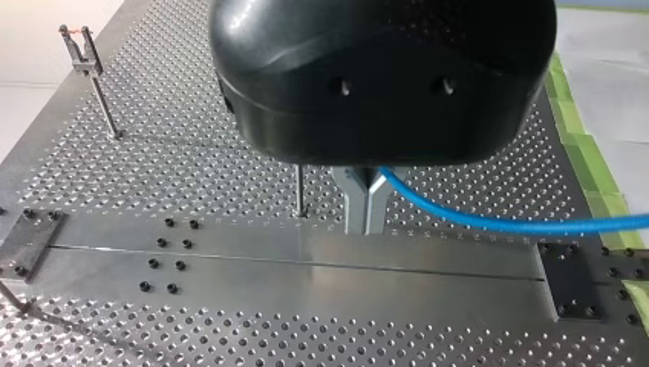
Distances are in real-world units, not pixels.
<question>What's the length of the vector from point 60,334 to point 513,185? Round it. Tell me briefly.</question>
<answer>Approximately 0.57 m.</answer>
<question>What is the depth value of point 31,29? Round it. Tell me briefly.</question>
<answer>Looks like 1.65 m.</answer>
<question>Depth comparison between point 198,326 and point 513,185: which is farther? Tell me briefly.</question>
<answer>I think point 513,185.</answer>
